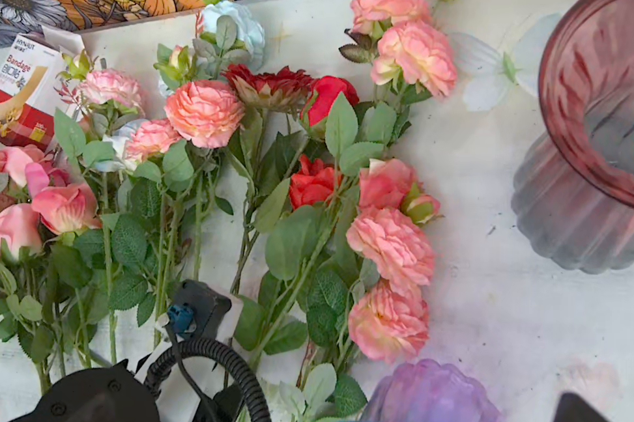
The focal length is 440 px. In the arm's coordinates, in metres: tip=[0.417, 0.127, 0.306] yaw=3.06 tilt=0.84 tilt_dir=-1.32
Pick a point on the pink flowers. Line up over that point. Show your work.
Pink flowers: pixel (202, 111)
Where the gripper would land: (457, 342)
Gap right in the image: about -0.210 m
Gap up in the image: about 0.189 m
Image right, in the arm's axes = (cos(yaw), sin(yaw)) = (cos(3.06), sin(3.06)) = (-0.997, 0.082)
Image up, in the arm's axes = (-sin(yaw), cos(yaw)) = (-0.082, -0.997)
Move = gap right * image right + gap up * image up = -0.210 * (-0.997, 0.082) + 0.189 * (-0.082, -0.997) = (0.194, -0.206) m
New position = tip + move = (0.417, 0.127) + (0.194, -0.206) = (0.611, -0.079) m
Distance to move = sqrt(0.194^2 + (-0.206)^2) = 0.283 m
Lined up already (within 0.02 m)? 0.283 >= 0.02, so no
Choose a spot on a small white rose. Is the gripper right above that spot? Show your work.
Small white rose: pixel (242, 18)
Where the gripper would land: (457, 342)
Gap right in the image: about -0.195 m
Gap up in the image: about 0.301 m
Image right, in the arm's axes = (cos(yaw), sin(yaw)) = (cos(3.06), sin(3.06)) = (-0.997, 0.082)
Image up, in the arm's axes = (-sin(yaw), cos(yaw)) = (-0.082, -0.997)
Move = gap right * image right + gap up * image up = -0.195 * (-0.997, 0.082) + 0.301 * (-0.082, -0.997) = (0.170, -0.316) m
New position = tip + move = (0.417, 0.127) + (0.170, -0.316) = (0.587, -0.189) m
Distance to move = sqrt(0.170^2 + (-0.316)^2) = 0.359 m
Lined up (within 0.02 m)? 0.359 >= 0.02, so no
